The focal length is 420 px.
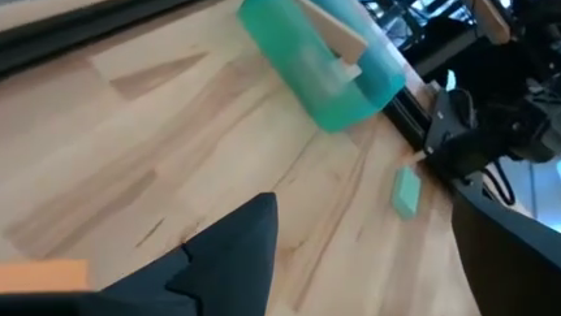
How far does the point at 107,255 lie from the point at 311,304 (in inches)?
6.25

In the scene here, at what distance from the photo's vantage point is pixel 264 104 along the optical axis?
1.353ft

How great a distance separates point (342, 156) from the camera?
45.7cm

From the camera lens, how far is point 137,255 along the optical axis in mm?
271

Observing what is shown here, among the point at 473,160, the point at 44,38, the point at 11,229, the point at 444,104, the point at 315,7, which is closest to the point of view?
the point at 11,229

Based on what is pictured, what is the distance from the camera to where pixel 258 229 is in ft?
0.286

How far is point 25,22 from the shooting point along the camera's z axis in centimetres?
27.9

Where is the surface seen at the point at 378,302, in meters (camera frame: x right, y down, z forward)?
(0.091, 0.133, 0.386)

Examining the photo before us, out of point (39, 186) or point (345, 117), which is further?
point (345, 117)

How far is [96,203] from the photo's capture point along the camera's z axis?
270 millimetres

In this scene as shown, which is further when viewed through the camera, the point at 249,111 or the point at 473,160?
the point at 473,160

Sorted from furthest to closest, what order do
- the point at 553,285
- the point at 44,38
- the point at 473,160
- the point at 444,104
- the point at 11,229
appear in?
the point at 444,104 > the point at 473,160 > the point at 44,38 > the point at 11,229 > the point at 553,285

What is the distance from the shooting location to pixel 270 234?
0.097 meters

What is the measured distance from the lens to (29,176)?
25.3cm

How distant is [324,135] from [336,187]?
0.201 ft

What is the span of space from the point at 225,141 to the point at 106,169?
0.339ft

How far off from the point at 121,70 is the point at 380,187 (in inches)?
11.61

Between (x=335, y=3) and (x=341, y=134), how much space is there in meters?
0.167

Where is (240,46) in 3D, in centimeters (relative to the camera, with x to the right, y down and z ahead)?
(-4.0, -11.4, 43.0)

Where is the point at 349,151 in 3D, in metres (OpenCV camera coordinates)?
(0.078, -0.008, 0.469)

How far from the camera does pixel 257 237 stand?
87 mm

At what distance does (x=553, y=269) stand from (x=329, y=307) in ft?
0.995
